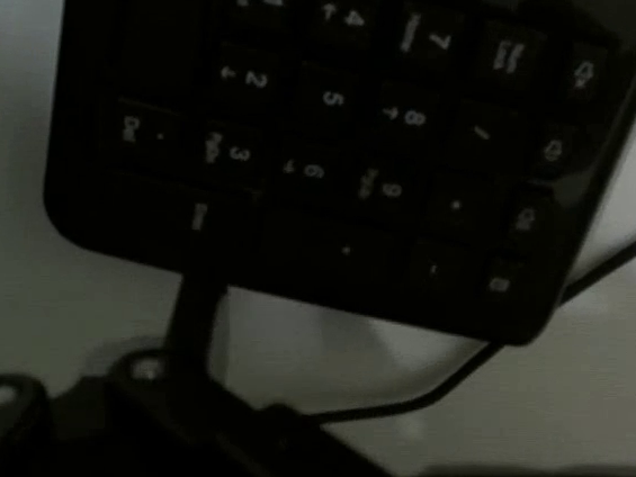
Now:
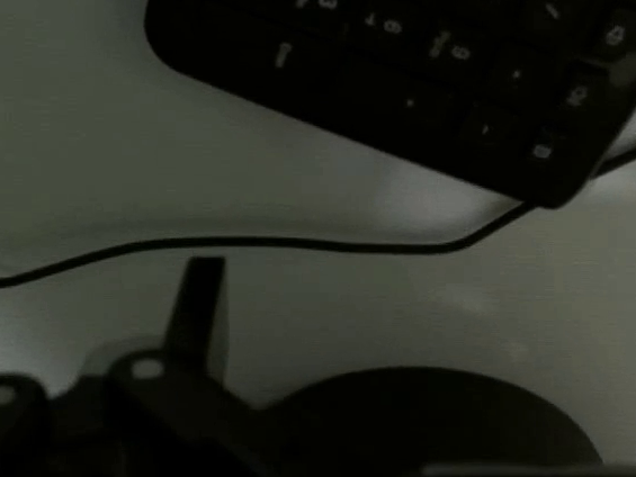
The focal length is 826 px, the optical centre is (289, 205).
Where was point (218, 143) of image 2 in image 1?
[145, 322]
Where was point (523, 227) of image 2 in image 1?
[495, 370]
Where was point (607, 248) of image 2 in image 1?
[589, 380]
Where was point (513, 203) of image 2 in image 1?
[479, 344]
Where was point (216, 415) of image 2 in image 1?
on the gripper
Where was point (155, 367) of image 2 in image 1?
on the gripper
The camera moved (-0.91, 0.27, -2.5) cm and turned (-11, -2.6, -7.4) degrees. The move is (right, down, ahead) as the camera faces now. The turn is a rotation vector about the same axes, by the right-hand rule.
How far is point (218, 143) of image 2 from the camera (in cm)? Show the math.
Match in image 1: (145, 322)
Lens distortion: small
Without the rotation = (145, 322) rotated by (11, 2.6, 7.4) degrees = (181, 146)
Parallax in x = 181 - 218 = -37 px
Pixels from centre = 181 - 289 = -108 px
Depth = (focal length * move right - pixels from centre * move ahead) / parallax = (826 * (-0.91) - (-108) * (-2.5)) / (-37) = (-751.66 - 270) / (-37) = -1021.66 / (-37) = 27.6 cm
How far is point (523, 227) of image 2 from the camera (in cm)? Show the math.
Match in image 1: (495, 370)
Lens distortion: small
Without the rotation = (495, 370) rotated by (11, 2.6, 7.4) degrees = (517, 238)
Parallax in y = 238 - 227 = 11 px
Pixels from centre = 238 - 205 = 33 px
Depth = (focal length * move down - pixels from centre * move ahead) / parallax = (826 * 0.27 - 33 * (-2.5)) / 11 = (223.02 - (-82.5)) / 11 = 305.52 / 11 = 27.8 cm
